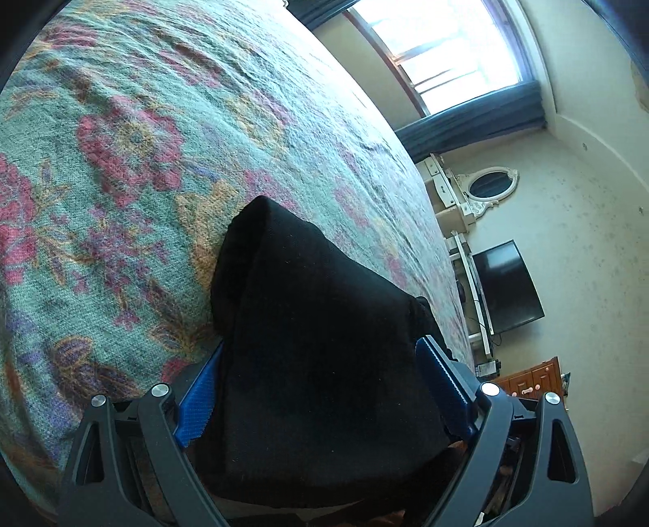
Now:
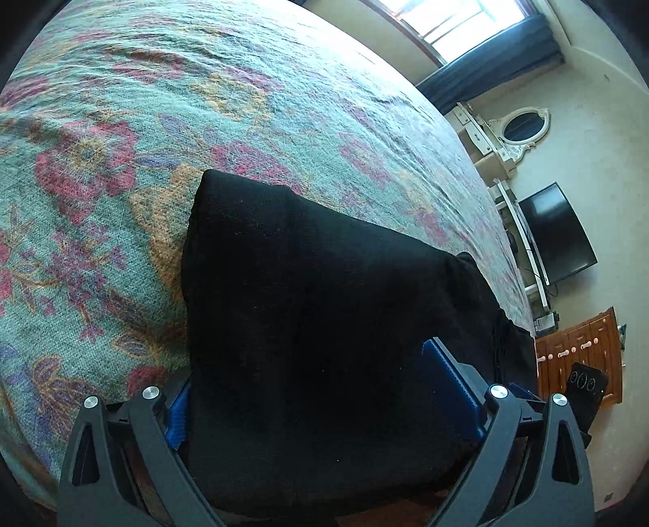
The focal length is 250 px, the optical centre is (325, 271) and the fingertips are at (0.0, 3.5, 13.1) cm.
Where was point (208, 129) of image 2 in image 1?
[241, 151]
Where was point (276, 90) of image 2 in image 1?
[291, 124]
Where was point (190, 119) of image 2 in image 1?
[227, 137]
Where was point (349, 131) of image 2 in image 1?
[342, 176]
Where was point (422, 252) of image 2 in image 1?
[393, 292]
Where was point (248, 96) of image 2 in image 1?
[270, 126]
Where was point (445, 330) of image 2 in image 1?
[407, 360]
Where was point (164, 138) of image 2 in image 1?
[206, 148]
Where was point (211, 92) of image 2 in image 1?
[241, 112]
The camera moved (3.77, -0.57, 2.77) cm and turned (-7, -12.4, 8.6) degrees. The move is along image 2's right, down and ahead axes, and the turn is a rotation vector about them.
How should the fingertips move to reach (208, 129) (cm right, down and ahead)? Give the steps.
In image 1: (241, 151)
Lens distortion: too large to triangulate
Estimated depth ~ 13.8 cm
Right of the camera ~ -8.0 cm
Down from the camera ~ -9.8 cm
Offset = (right, down, depth) - fingertips = (-8.0, -9.8, 13.8) - (0.0, 3.5, 13.1) = (-8.0, -13.3, 0.7) cm
If I closed now, would that point be between the fingertips? no
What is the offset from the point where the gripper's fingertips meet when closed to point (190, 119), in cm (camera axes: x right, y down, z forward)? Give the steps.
In image 1: (227, 137)
Lens distortion: too large to triangulate
Estimated depth ~ 13.2 cm
Right of the camera ~ -9.4 cm
Down from the camera ~ -10.6 cm
Offset = (right, down, depth) - fingertips = (-9.4, -10.6, 13.2) - (0.0, 3.5, 13.1) = (-9.4, -14.1, 0.1) cm
If I closed now, would that point be between the fingertips? no
